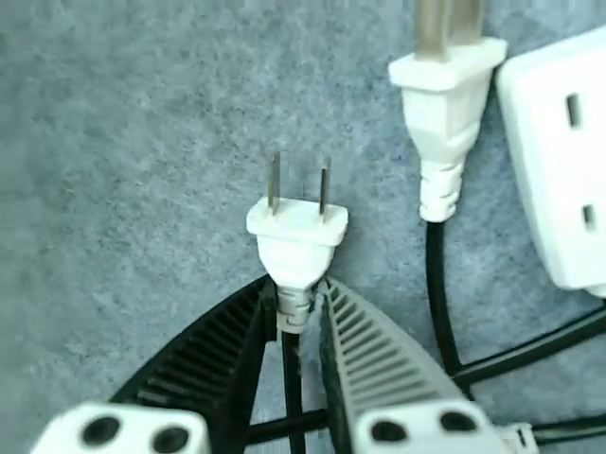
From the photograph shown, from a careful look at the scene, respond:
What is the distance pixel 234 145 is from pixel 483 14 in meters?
0.063

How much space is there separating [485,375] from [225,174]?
3.54 inches

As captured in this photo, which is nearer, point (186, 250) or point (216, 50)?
point (216, 50)

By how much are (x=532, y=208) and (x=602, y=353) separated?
0.168ft

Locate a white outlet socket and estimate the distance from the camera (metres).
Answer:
[559,161], 0.080 metres

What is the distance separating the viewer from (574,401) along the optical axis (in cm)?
11.8

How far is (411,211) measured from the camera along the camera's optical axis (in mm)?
107

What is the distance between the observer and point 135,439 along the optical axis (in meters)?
0.069

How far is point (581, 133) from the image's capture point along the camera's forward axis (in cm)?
7.8

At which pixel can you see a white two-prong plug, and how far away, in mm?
(295, 230), 102 mm

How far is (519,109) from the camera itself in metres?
0.080

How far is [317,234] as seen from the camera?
0.332 ft

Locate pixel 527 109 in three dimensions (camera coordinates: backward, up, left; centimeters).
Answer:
(-7.9, 2.2, -4.1)

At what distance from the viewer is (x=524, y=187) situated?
9.2 centimetres

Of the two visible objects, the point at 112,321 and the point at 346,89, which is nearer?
the point at 346,89

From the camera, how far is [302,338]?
0.129 metres

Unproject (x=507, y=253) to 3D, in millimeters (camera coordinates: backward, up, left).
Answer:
(-106, -6, -51)

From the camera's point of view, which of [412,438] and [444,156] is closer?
[412,438]
